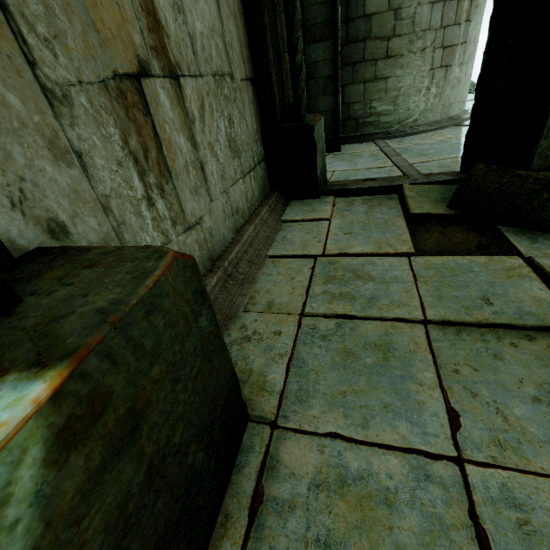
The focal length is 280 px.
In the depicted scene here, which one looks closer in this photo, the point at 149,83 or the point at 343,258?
the point at 149,83

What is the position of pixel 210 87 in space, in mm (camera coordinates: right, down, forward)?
(-539, -1580, 2314)

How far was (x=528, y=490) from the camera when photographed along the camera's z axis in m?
1.03

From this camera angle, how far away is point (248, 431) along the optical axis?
1.34 m

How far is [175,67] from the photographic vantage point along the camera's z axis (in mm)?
1871

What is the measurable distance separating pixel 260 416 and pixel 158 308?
93 cm

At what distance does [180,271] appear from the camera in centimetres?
84

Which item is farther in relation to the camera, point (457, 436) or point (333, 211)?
point (333, 211)

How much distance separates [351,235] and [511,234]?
1402 mm

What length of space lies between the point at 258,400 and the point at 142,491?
816 mm

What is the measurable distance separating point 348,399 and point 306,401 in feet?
0.71

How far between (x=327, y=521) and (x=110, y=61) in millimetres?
2287

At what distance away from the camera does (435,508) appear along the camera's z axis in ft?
3.39

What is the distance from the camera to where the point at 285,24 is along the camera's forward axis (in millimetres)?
3045

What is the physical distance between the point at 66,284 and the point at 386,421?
140cm

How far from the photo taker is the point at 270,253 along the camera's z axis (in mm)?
2779

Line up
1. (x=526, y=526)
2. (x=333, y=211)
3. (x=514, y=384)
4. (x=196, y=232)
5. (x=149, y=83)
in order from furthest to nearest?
(x=333, y=211) > (x=196, y=232) > (x=149, y=83) > (x=514, y=384) > (x=526, y=526)

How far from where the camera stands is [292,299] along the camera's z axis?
2158 millimetres

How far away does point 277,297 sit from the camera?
7.23 feet

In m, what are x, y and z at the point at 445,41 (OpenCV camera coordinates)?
(3.85, -5.27, 6.21)

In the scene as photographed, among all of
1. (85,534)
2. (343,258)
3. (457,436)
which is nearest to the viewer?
(85,534)

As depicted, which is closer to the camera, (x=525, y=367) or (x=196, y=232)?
(x=525, y=367)

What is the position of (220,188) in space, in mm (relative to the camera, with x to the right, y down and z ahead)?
(-496, -785, 2500)
